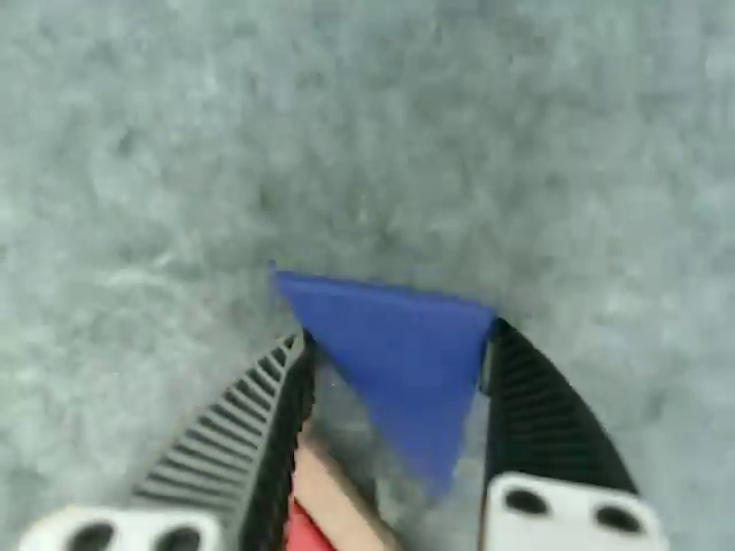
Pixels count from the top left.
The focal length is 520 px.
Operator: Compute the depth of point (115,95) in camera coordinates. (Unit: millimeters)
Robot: roughly 103 mm
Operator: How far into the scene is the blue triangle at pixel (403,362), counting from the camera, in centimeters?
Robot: roughly 11.7 cm
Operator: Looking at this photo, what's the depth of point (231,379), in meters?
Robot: roughly 0.117 m
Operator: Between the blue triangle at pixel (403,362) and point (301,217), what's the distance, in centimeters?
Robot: roughly 4.0 cm
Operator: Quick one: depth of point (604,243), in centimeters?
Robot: roughly 11.6 cm
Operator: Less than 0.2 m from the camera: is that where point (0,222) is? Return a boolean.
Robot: true
